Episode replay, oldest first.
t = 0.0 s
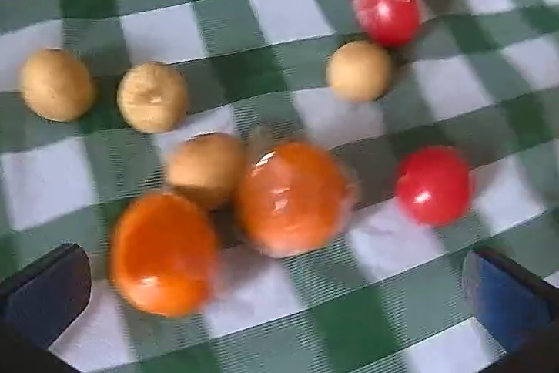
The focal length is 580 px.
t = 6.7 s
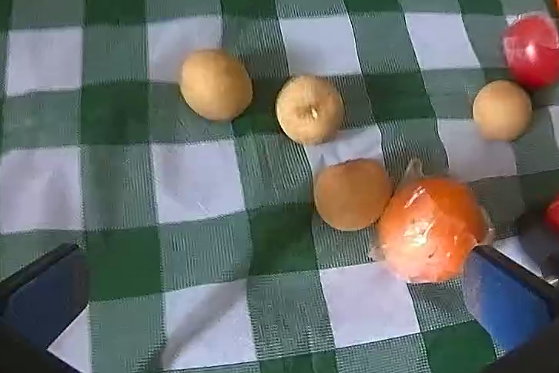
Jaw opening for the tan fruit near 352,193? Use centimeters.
2.9
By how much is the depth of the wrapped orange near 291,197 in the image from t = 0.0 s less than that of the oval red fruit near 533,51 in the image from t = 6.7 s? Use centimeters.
6.3
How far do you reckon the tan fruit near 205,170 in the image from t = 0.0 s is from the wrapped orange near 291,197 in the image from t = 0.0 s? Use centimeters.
3.1
